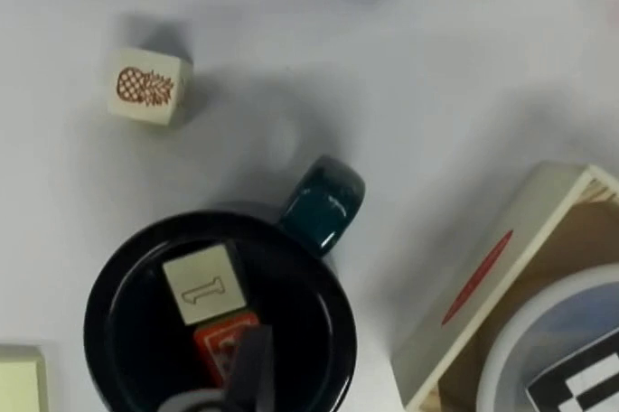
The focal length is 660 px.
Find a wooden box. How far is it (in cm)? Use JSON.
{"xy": [467, 324], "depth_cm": 28.0}
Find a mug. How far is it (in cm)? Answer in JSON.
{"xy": [333, 324], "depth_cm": 26.0}
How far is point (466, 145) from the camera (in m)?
0.329
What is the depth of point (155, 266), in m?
0.274
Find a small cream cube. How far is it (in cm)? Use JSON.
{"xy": [148, 88], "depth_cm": 29.1}
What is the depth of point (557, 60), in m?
0.322
